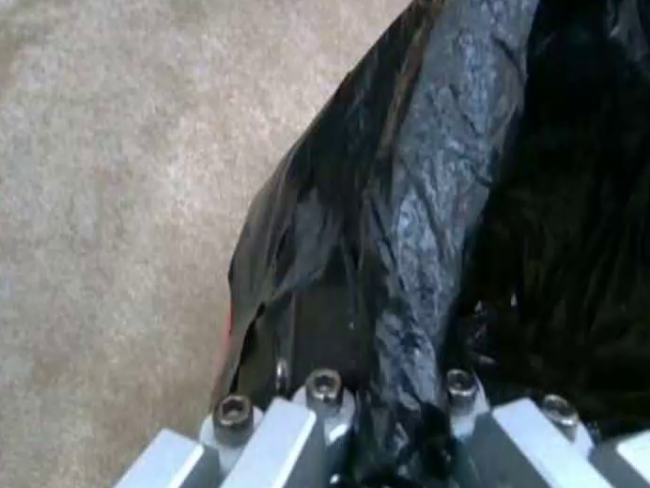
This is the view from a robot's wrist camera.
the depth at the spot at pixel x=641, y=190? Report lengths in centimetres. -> 20.5 cm
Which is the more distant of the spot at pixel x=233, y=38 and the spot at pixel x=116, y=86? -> the spot at pixel x=233, y=38
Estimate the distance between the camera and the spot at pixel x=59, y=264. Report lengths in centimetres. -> 38.9 cm
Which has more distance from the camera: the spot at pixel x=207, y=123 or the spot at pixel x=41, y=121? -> the spot at pixel x=207, y=123
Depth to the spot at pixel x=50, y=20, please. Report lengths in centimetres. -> 48.8 cm
